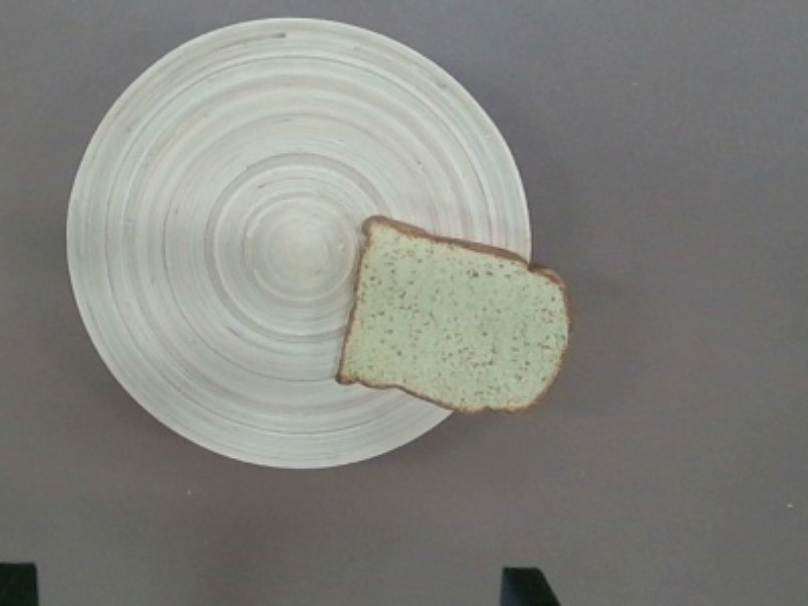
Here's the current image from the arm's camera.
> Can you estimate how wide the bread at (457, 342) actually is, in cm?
about 13.9 cm
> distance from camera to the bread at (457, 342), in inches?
about 20.1 in
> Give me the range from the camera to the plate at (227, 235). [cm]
about 53.6 cm
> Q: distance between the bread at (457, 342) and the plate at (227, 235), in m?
about 0.171 m
